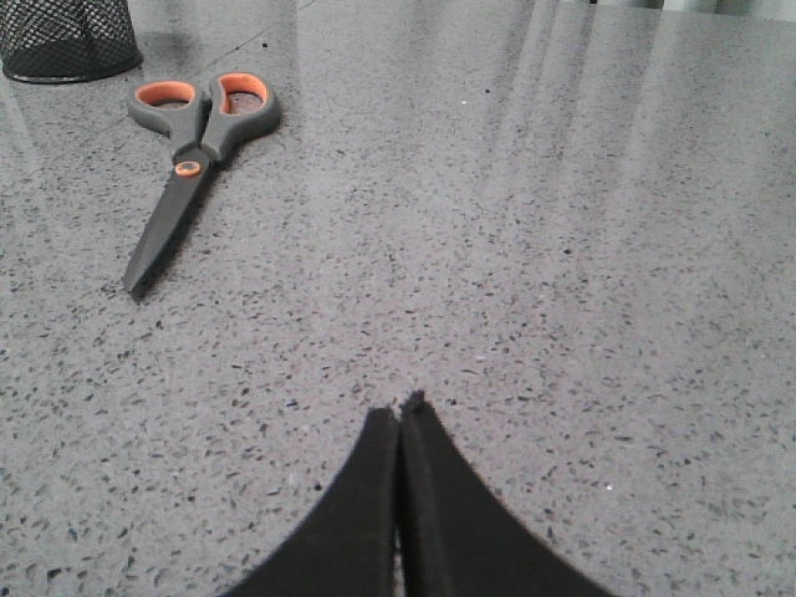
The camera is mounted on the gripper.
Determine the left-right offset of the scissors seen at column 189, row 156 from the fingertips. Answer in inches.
Left 3.8 in.
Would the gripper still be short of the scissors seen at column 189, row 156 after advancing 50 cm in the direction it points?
No.
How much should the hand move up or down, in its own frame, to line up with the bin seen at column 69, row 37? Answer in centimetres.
Up 8.0 cm.
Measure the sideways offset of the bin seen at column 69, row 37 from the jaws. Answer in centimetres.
Left 19.3 cm.
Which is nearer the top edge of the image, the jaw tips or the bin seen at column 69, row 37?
The bin seen at column 69, row 37.
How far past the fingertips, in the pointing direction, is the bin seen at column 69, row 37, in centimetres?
~29.4 cm.
